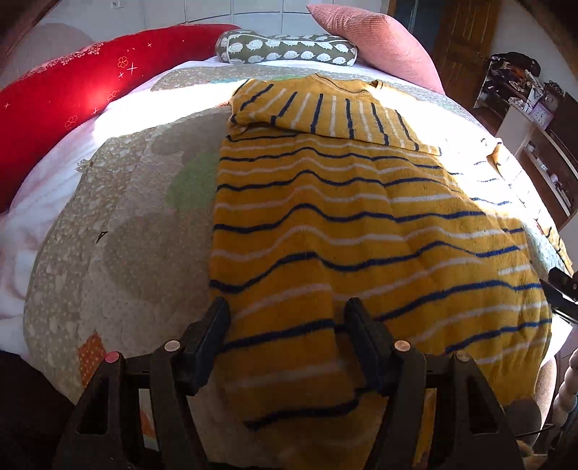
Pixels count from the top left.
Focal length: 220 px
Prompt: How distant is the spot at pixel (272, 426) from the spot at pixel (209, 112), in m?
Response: Just about 0.349 m.

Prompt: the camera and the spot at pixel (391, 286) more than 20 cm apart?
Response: no

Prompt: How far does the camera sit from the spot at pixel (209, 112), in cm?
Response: That's 26.6 cm.

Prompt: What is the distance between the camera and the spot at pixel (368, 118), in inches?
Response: Maybe 9.3 in.

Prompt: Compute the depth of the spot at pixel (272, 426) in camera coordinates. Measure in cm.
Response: Depth: 8.0 cm.

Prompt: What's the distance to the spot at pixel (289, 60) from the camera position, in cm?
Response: About 46.3 cm.

